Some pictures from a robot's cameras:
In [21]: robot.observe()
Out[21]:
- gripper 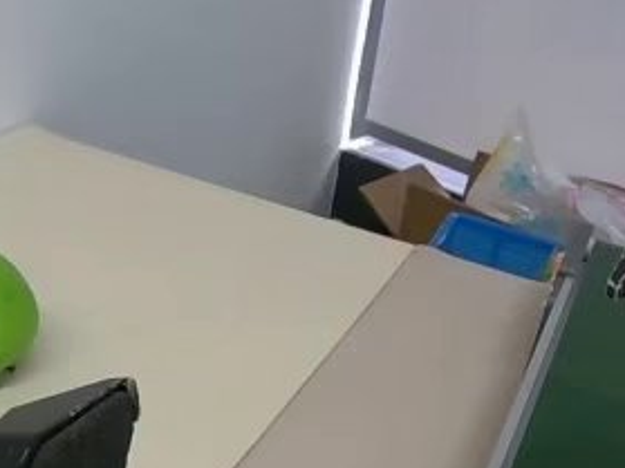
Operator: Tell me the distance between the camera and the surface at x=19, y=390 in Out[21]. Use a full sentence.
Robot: In camera coordinates, the surface at x=19, y=390 in Out[21] has a depth of 48.4 centimeters.
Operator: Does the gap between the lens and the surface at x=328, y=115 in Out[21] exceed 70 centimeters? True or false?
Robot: true
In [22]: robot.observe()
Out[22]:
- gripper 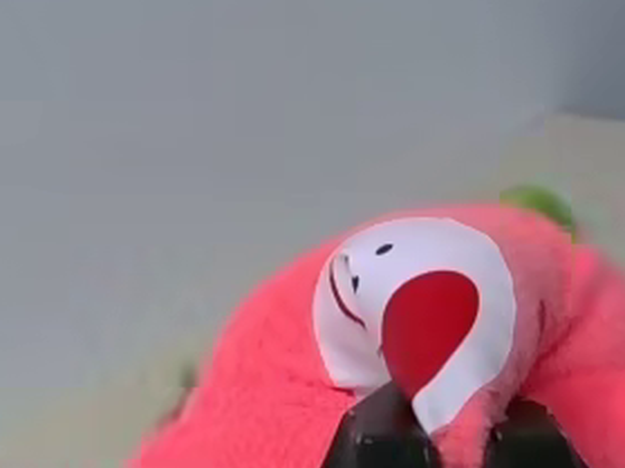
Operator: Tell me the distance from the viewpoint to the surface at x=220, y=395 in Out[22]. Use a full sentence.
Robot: Seen from the camera, the surface at x=220, y=395 in Out[22] lies at a depth of 12.0 centimeters.
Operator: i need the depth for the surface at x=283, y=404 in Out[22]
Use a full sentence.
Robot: The photo places the surface at x=283, y=404 in Out[22] at a depth of 11.3 centimeters.
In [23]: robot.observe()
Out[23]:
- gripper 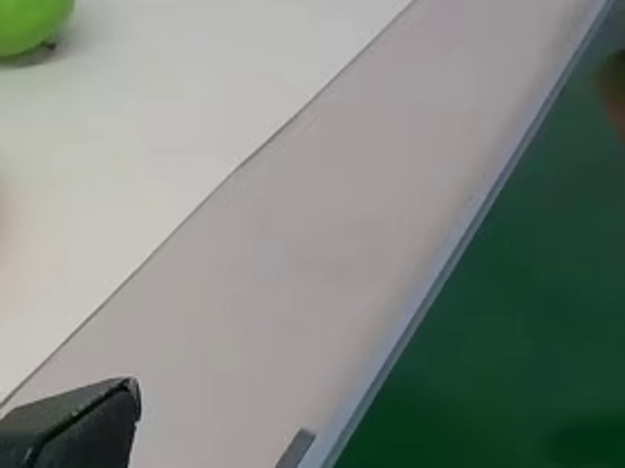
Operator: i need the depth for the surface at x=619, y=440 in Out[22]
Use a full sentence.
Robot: Relative to the camera, the surface at x=619, y=440 in Out[22] sits at a depth of 9.2 centimeters.
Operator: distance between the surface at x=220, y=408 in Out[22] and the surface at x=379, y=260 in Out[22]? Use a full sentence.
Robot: In the real scene, the surface at x=220, y=408 in Out[22] and the surface at x=379, y=260 in Out[22] are separated by 3.2 centimeters, point to point.
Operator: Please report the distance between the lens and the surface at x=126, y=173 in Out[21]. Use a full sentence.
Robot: The scene depth at the surface at x=126, y=173 in Out[21] is 77.6 centimeters.
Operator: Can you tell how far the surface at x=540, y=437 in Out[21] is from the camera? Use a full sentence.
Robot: The photo places the surface at x=540, y=437 in Out[21] at a depth of 38.3 centimeters.
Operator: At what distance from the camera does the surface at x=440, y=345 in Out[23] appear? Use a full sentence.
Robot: In camera coordinates, the surface at x=440, y=345 in Out[23] has a depth of 26.3 centimeters.
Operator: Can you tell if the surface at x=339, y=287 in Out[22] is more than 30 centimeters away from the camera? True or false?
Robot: false
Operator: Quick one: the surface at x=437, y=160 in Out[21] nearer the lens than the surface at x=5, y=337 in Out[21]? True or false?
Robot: false
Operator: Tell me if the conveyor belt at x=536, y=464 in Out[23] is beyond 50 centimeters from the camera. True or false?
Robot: false
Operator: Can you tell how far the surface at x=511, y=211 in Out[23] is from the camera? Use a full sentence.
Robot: Seen from the camera, the surface at x=511, y=211 in Out[23] lies at a depth of 31.5 centimeters.
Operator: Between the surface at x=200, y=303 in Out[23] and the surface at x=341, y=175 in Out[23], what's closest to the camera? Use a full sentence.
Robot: Depth-wise, of the surface at x=200, y=303 in Out[23] and the surface at x=341, y=175 in Out[23], the nearer is the surface at x=200, y=303 in Out[23].
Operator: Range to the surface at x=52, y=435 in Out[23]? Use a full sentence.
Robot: The surface at x=52, y=435 in Out[23] has a depth from the camera of 7.9 centimeters.
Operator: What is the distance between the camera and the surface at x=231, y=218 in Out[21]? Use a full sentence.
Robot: The z-distance from the camera to the surface at x=231, y=218 in Out[21] is 72.0 centimeters.
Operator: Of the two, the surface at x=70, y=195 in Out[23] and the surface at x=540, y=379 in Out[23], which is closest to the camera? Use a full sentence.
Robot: Of the surface at x=70, y=195 in Out[23] and the surface at x=540, y=379 in Out[23], the lower depth value goes to the surface at x=540, y=379 in Out[23].
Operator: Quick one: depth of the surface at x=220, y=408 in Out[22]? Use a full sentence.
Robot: The range from the camera to the surface at x=220, y=408 in Out[22] is 11.8 centimeters.
